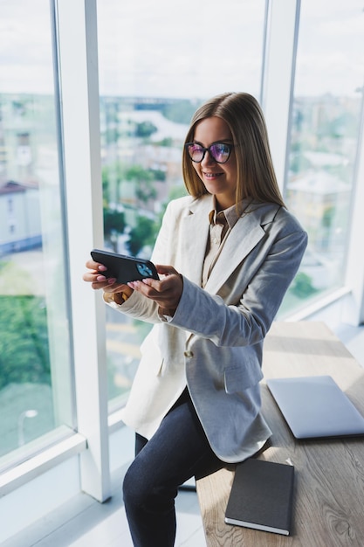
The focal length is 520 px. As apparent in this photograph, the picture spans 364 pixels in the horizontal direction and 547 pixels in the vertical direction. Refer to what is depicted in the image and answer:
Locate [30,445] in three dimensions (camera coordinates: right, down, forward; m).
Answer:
(-0.61, 0.69, 2.09)

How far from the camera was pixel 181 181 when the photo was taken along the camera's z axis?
8.57ft

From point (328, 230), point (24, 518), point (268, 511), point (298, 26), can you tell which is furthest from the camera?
point (328, 230)

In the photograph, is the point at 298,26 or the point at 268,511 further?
the point at 298,26

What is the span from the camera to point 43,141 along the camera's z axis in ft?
6.04

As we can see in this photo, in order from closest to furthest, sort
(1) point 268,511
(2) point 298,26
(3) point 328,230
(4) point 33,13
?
(1) point 268,511 < (4) point 33,13 < (2) point 298,26 < (3) point 328,230

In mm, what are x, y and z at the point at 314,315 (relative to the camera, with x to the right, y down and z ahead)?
(999, 312, 3887)

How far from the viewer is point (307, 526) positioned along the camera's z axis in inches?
52.4

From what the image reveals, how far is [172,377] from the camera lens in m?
1.60

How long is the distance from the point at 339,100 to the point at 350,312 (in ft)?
5.48

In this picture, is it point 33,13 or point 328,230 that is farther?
point 328,230

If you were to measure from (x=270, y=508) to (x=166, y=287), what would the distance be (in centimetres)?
65

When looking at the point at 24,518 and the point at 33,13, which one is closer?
the point at 33,13

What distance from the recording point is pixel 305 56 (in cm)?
301

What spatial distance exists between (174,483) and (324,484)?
1.43 feet

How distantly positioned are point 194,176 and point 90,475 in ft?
4.44

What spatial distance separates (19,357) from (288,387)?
3.38 ft

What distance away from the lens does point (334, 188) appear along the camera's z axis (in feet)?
12.4

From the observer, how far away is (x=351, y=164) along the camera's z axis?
3.88 metres

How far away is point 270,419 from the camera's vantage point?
5.91 feet

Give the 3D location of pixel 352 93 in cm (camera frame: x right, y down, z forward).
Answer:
(119, -126, 360)

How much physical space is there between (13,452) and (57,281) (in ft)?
2.26

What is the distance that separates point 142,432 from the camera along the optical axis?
64.4 inches
